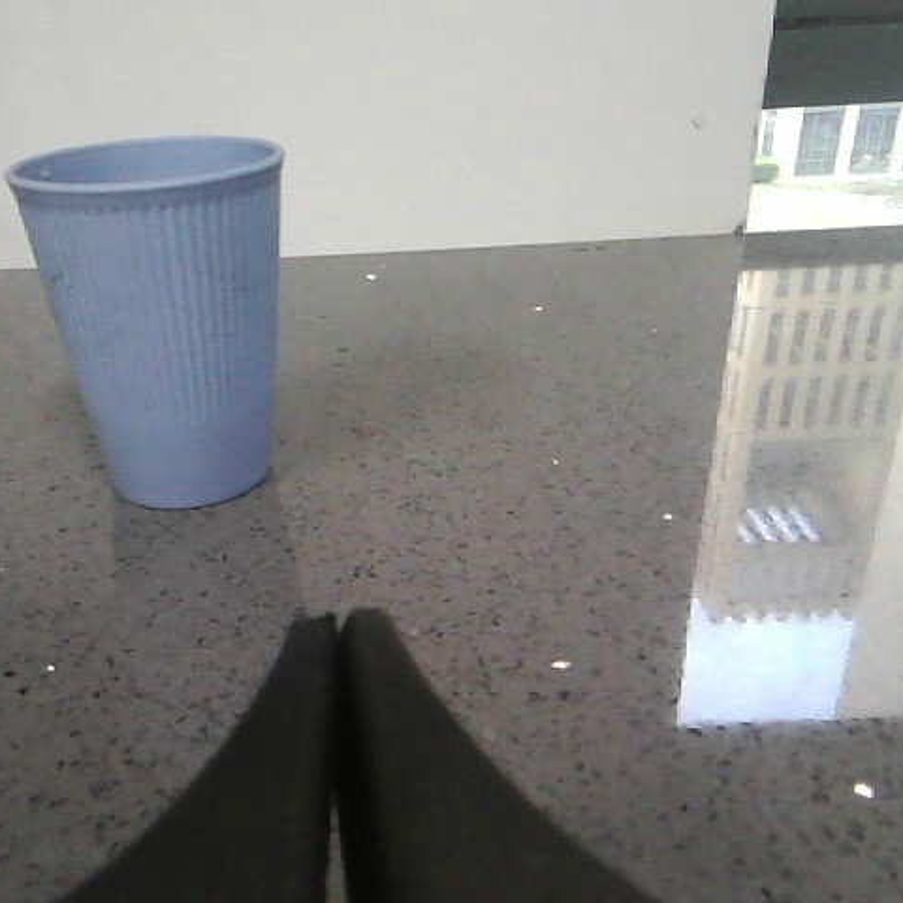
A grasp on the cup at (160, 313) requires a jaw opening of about 0.066 metres.
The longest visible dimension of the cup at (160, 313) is 0.125 metres.
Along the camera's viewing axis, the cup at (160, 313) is 0.261 metres out.
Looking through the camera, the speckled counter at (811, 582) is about 0.251 metres away.
